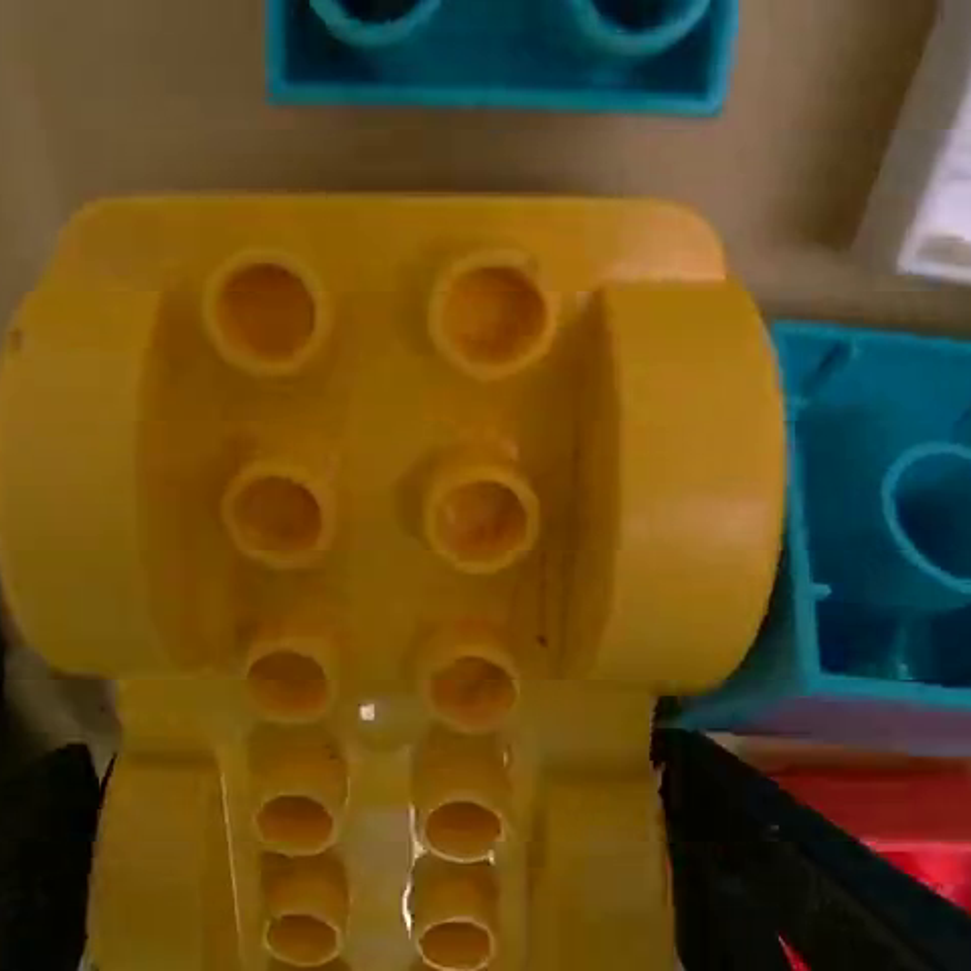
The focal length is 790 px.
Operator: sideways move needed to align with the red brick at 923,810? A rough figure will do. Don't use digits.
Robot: Sixty-two millimetres to the right.
